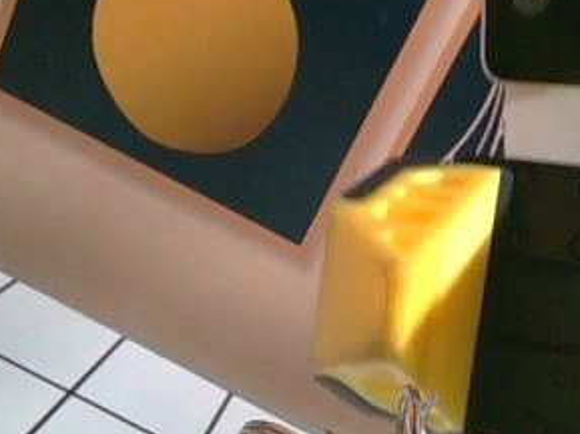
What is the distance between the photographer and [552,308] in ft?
0.603

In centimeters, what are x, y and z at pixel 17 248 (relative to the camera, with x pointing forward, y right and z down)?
(77.4, -25.0, 2.9)

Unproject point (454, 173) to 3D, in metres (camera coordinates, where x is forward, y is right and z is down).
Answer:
(0.170, 0.036, -0.009)

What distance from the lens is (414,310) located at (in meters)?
0.126

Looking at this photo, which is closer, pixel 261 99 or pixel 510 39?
pixel 510 39

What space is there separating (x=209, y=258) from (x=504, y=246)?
0.563 m

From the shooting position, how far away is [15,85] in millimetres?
734

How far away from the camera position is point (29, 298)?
67.6 centimetres

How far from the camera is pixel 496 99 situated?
25.39 inches

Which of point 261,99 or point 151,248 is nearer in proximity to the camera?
point 261,99

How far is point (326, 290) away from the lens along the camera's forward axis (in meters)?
0.146

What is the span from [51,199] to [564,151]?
25.01 inches

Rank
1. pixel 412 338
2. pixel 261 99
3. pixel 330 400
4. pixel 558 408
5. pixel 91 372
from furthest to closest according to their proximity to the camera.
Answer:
pixel 330 400
pixel 261 99
pixel 91 372
pixel 558 408
pixel 412 338

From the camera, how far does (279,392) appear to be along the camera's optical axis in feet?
2.377

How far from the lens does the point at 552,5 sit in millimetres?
180

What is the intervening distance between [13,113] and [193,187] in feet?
0.565

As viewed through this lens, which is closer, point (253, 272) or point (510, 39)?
point (510, 39)

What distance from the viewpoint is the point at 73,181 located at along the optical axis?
2.454 ft

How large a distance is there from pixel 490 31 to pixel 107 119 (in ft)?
1.890

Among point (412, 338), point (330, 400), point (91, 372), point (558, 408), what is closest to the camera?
point (412, 338)

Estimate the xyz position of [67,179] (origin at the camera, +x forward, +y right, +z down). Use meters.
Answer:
(0.749, -0.198, -0.033)

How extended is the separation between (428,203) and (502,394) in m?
0.062
